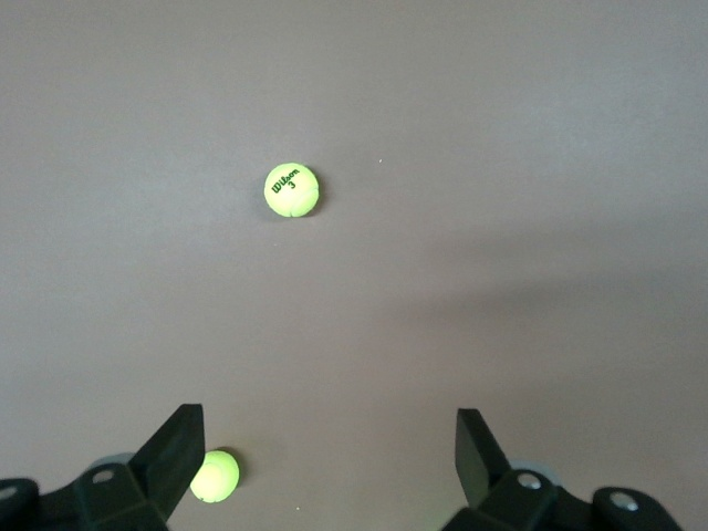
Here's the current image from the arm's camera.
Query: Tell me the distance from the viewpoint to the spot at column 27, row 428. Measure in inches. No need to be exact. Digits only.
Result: 25
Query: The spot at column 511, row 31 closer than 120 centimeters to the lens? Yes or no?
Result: yes
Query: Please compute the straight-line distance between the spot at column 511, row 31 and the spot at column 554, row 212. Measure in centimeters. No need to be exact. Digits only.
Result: 24
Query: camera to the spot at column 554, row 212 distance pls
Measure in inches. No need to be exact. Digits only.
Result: 23
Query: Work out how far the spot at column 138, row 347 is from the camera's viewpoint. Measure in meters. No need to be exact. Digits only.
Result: 0.62
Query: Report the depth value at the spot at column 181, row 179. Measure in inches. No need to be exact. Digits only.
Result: 23
